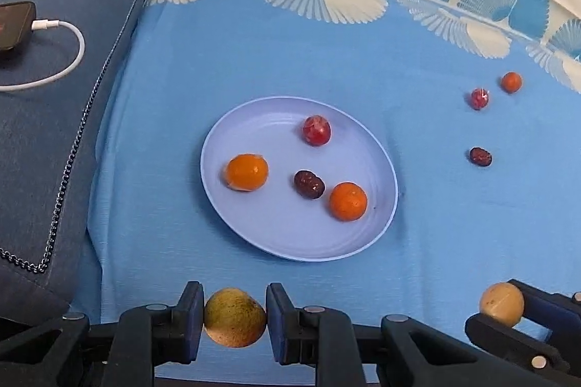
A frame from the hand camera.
**Give me the width of the pale blue plate seen at (288, 225), please.
A. 4 inches B. 8 inches**
B.

